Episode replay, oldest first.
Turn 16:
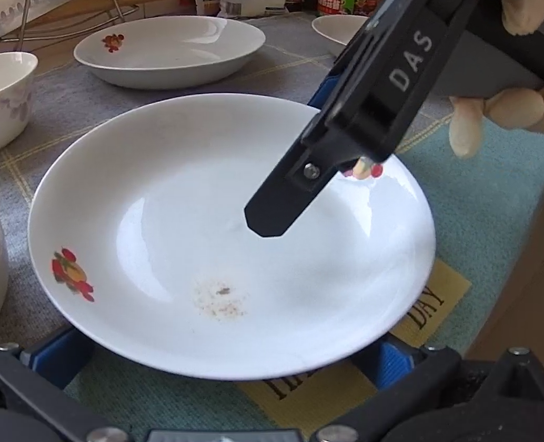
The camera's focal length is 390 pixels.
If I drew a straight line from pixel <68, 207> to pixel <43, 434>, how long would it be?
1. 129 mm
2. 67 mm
1
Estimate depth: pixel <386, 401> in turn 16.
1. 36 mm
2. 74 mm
2
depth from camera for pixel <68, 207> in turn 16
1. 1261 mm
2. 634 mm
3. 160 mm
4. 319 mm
3
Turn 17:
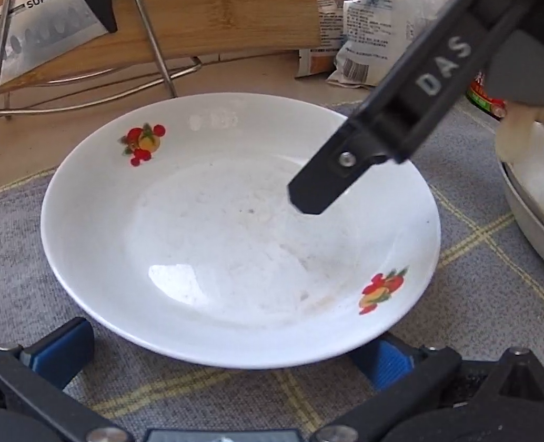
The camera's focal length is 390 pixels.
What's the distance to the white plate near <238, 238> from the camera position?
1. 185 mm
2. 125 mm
1
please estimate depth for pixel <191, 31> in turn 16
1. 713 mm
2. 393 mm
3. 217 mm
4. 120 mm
2
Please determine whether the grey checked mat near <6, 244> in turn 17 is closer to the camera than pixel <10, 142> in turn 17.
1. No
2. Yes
2
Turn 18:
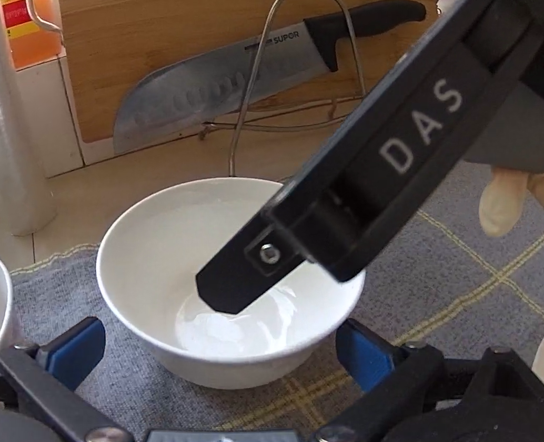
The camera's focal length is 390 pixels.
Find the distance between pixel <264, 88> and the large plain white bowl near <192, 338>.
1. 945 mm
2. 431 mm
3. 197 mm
3
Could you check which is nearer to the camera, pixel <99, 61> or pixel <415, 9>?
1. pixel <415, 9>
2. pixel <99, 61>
2
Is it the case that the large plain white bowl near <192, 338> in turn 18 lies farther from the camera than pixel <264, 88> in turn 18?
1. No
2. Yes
1
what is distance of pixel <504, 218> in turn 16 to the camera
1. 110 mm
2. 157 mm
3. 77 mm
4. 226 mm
4
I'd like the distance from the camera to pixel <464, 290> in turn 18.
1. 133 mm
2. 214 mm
2
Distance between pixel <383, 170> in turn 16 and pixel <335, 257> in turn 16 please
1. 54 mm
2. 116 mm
1
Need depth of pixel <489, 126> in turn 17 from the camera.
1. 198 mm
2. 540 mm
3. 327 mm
3
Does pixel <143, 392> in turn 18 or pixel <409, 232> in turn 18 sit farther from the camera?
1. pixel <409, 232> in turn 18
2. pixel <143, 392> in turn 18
1
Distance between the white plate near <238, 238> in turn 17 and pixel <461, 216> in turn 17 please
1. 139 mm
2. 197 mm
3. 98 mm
1
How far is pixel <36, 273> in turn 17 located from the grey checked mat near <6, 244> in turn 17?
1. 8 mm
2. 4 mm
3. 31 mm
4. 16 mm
3
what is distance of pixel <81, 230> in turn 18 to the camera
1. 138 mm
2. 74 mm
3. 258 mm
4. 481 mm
3
